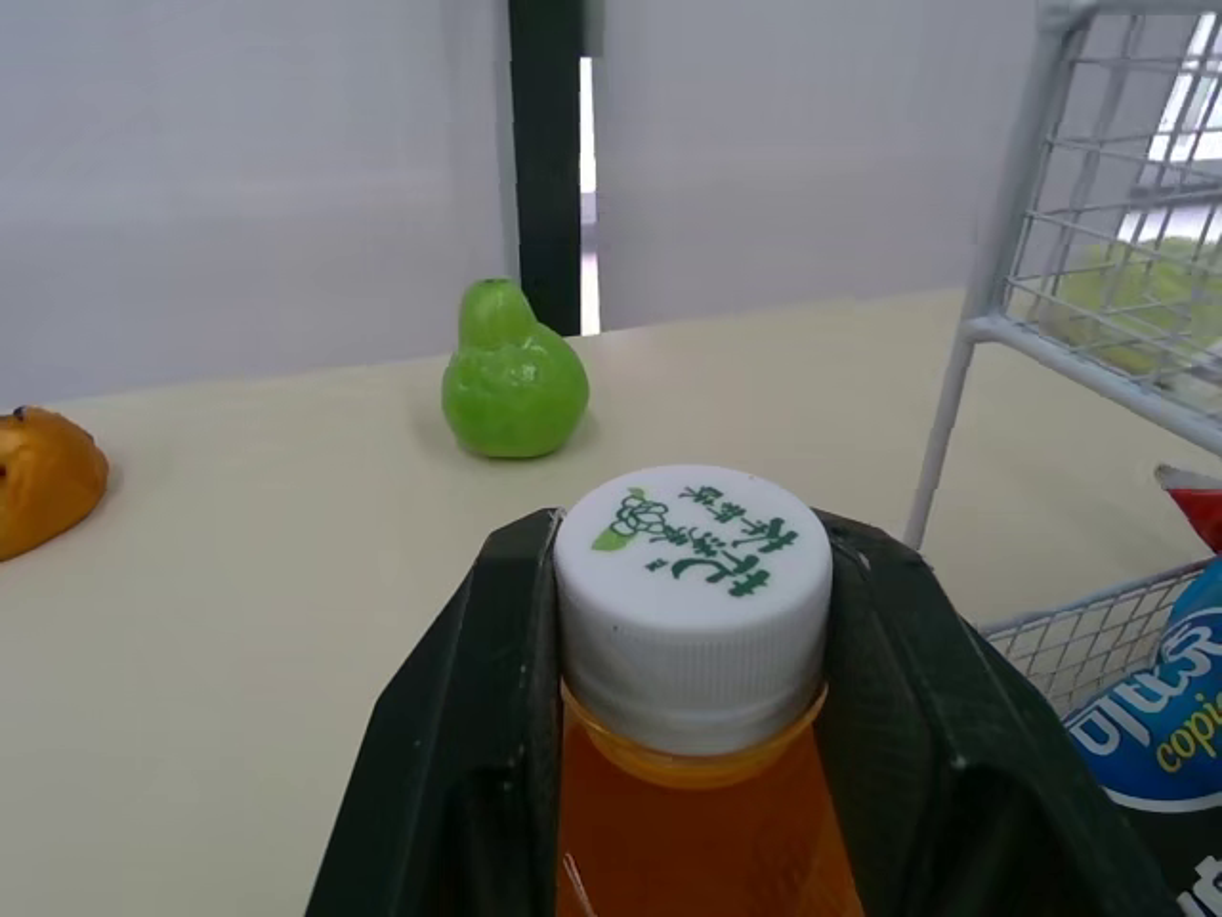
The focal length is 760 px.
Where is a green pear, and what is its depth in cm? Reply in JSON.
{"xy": [512, 373], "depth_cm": 36.2}
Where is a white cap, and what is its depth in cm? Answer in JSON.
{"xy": [692, 570], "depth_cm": 7.7}
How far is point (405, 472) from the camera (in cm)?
37.3
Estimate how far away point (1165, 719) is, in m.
0.159
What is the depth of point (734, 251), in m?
0.722
